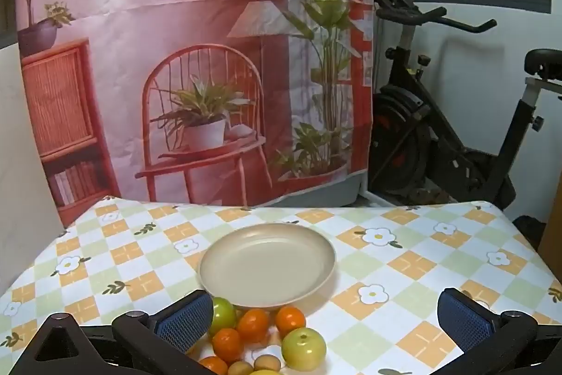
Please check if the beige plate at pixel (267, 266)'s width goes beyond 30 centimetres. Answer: Nope.
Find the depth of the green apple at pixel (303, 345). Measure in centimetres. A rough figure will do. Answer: The depth is 34 centimetres.
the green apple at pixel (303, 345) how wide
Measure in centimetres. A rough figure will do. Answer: Probably around 5 centimetres.
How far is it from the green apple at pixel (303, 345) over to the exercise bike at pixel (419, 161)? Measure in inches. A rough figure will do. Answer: Best guess: 49 inches.
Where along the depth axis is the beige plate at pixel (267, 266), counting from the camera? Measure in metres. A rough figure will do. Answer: Approximately 0.50 metres.
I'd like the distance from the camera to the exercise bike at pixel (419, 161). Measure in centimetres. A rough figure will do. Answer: I'd say 144 centimetres.
